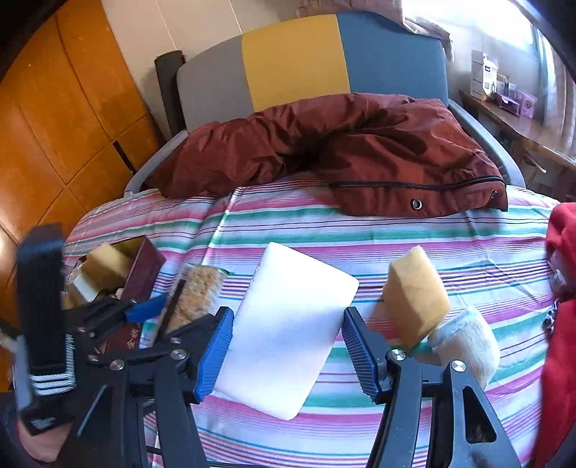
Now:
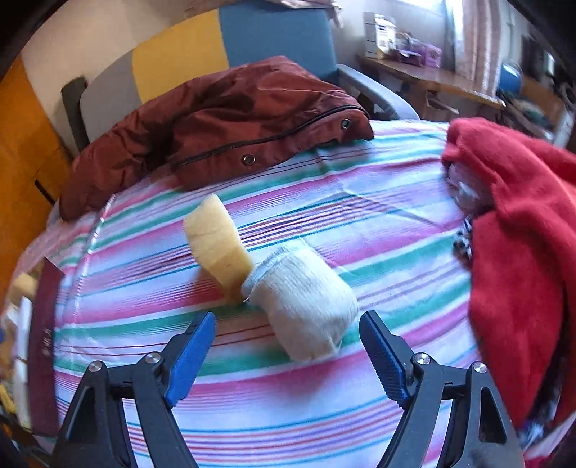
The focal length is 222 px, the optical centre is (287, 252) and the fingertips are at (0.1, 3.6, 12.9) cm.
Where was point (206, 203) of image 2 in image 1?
[418, 253]
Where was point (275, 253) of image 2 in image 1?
[463, 314]
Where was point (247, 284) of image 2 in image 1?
[438, 335]
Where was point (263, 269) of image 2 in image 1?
[454, 326]
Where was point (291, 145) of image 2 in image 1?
[452, 202]
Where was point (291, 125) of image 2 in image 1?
[451, 180]
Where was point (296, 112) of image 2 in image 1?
[455, 168]
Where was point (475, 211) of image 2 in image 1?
[560, 295]
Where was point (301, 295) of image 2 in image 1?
[480, 352]
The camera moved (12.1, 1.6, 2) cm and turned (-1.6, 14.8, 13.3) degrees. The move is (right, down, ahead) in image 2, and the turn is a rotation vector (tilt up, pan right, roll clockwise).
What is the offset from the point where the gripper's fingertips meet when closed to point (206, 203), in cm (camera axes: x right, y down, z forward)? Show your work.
In image 1: (418, 253)
Lens distortion: too large to triangulate
Estimated depth ≈ 16.2 cm
Right of the camera ≈ -6.3 cm
Down from the camera ≈ -3.8 cm
Offset = (right, down, depth) − fingertips = (-6.3, -3.8, 16.2) − (0.1, 3.6, 12.9) = (-6.4, -7.4, 3.3) cm
Between the fingers? no
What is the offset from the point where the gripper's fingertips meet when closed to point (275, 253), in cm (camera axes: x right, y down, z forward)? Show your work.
In image 1: (463, 314)
Lens distortion: too large to triangulate
Estimated depth ≈ 14.3 cm
Right of the camera = (x − centre x) × depth / focal length = (275 − 287) × 14.3 / 222 = -0.8 cm
Down from the camera = (y − centre y) × depth / focal length = (253 − 252) × 14.3 / 222 = 0.1 cm
Offset = (right, down, depth) − fingertips = (-0.8, 0.1, 14.3) − (0.1, 3.6, 12.9) = (-0.9, -3.5, 1.4) cm
Between the fingers? no
